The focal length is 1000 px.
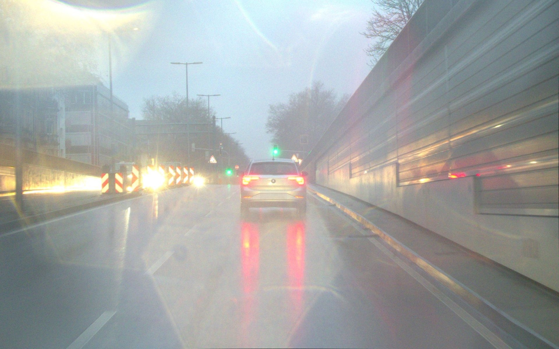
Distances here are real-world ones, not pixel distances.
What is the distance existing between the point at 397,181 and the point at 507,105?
10472 mm

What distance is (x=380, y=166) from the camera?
2636cm

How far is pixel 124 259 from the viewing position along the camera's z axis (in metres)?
36.6

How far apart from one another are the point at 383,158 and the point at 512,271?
1376 cm

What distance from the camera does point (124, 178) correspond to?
3658 centimetres

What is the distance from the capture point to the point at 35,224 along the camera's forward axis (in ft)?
67.3

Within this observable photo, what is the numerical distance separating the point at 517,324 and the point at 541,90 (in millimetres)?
2631

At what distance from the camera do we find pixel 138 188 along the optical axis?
3873 centimetres

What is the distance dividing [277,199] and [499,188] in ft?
41.4

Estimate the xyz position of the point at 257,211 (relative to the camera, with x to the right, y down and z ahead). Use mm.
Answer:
(-486, 999, 24513)

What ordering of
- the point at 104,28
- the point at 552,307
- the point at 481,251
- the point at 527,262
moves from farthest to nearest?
the point at 104,28 → the point at 481,251 → the point at 527,262 → the point at 552,307

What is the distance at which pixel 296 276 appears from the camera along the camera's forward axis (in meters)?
24.4

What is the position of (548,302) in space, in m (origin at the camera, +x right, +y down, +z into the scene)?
(2.59, 1.25, 9.53)

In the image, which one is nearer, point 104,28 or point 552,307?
point 552,307

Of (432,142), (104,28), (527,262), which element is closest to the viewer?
(527,262)

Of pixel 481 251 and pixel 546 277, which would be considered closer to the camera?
pixel 546 277

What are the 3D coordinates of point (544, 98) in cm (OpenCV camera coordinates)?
(267, -72, 997)

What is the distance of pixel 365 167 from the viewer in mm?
31037

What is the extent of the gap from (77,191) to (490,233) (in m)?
25.9

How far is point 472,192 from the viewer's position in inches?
536

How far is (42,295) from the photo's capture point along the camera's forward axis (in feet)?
34.3

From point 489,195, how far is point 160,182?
3205cm

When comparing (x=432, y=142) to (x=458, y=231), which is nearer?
(x=458, y=231)
